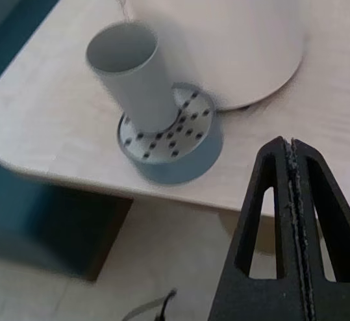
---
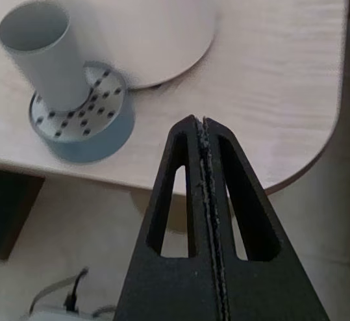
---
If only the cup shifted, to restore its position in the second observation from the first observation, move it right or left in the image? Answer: left
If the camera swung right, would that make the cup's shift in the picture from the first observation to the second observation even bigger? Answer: yes
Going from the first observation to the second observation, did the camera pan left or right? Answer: right
